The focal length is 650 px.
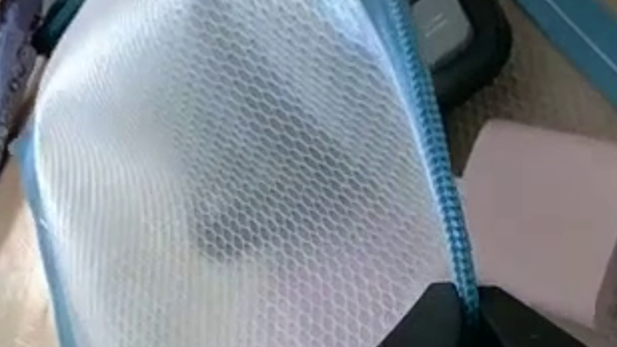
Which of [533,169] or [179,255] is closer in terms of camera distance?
[533,169]

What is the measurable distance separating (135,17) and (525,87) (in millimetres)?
135

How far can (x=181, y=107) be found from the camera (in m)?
0.22

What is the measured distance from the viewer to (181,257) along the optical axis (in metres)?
0.22

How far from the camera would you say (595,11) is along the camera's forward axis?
171mm

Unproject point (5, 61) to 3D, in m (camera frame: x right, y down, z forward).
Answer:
(-0.164, -0.061, 0.385)

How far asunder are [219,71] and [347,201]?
0.06 m

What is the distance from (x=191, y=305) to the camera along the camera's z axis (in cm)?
21.7

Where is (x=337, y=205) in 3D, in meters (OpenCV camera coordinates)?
(0.009, 0.009, 0.182)

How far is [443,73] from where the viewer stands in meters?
0.17

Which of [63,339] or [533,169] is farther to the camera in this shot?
[63,339]

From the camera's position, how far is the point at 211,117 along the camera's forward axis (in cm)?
20.9

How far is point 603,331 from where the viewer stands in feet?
0.46

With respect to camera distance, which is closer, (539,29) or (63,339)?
(539,29)

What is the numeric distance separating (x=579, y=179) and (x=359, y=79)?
0.201 feet

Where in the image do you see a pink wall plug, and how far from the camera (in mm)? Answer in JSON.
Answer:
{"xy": [563, 225], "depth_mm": 144}

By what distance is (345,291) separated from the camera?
0.18 meters

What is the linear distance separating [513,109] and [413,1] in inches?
1.66
